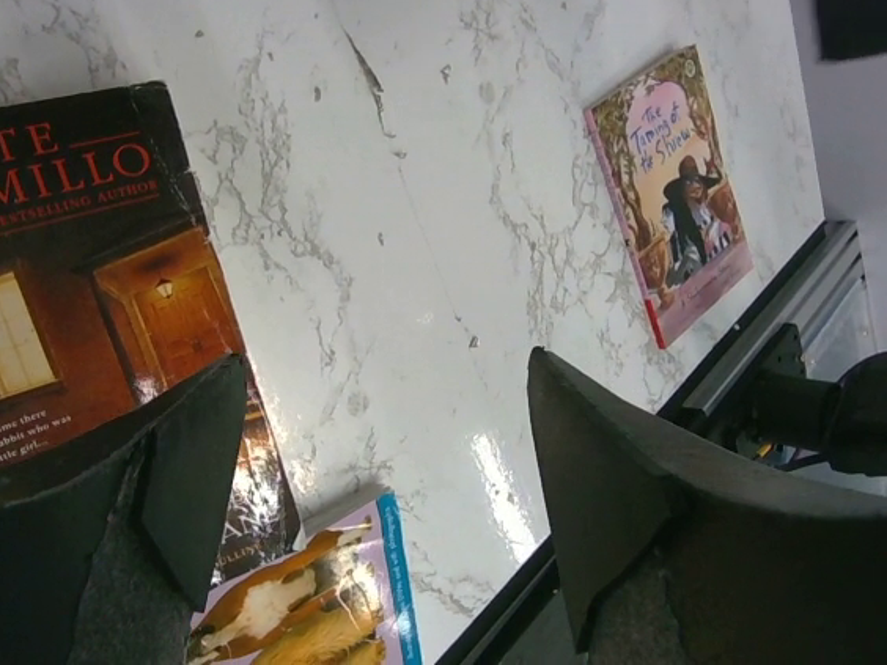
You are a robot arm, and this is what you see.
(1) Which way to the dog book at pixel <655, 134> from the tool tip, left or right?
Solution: Right
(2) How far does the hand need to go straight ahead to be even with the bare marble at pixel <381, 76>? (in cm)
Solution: 21 cm
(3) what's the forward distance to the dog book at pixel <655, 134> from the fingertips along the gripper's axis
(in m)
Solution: 0.29 m
